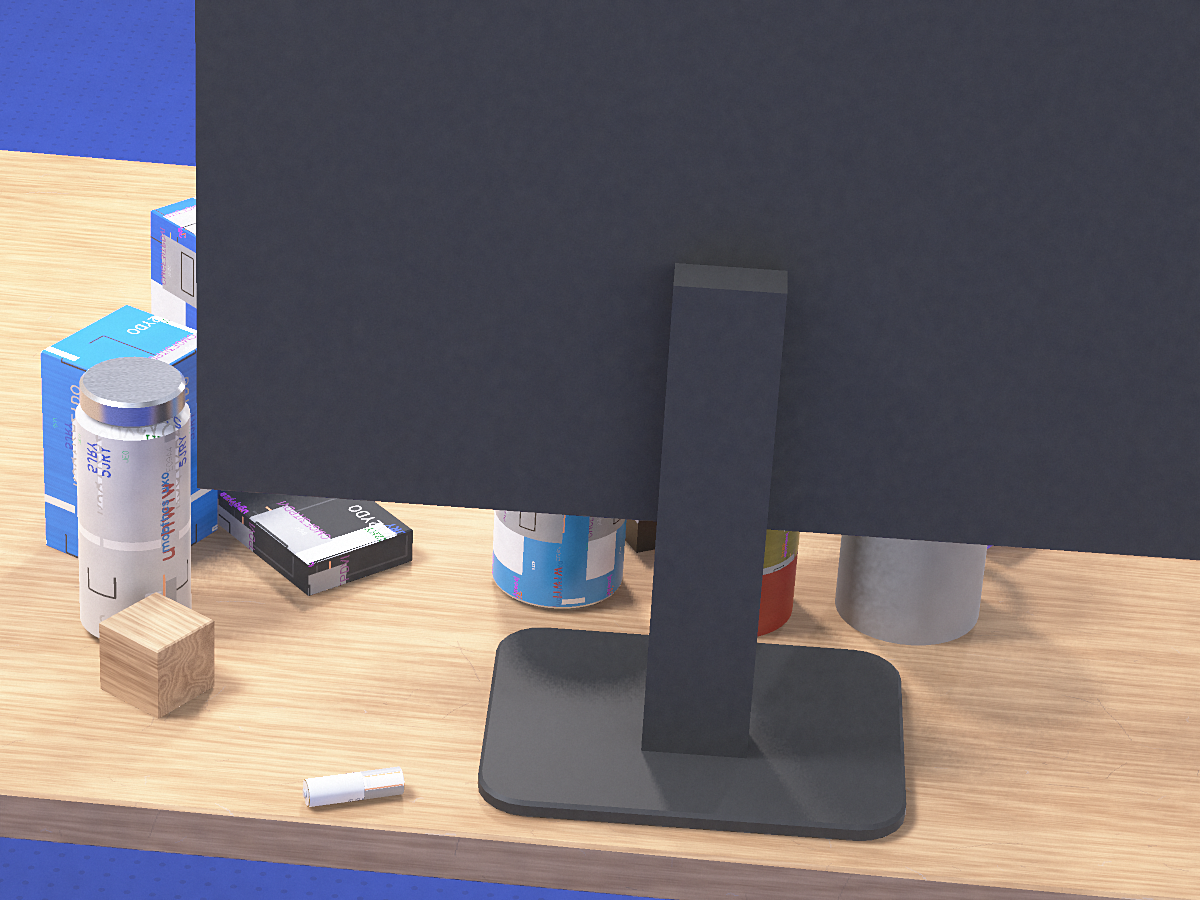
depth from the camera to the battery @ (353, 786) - 1.78 m
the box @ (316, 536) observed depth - 1.97 m
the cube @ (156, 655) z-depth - 1.82 m
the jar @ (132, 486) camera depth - 1.85 m
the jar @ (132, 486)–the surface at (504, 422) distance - 0.22 m
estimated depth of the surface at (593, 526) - 1.93 m
